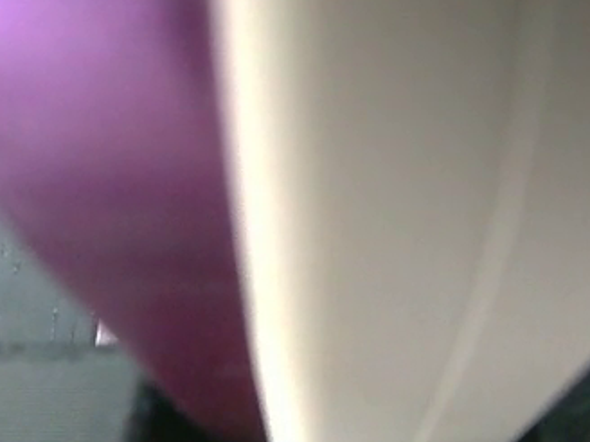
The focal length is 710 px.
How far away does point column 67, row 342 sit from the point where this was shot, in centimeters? 34.5 cm
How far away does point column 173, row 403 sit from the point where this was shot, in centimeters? 4.1 cm
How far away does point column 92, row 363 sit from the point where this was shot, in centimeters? 3.5 cm
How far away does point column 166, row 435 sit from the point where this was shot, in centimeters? 3.9 cm
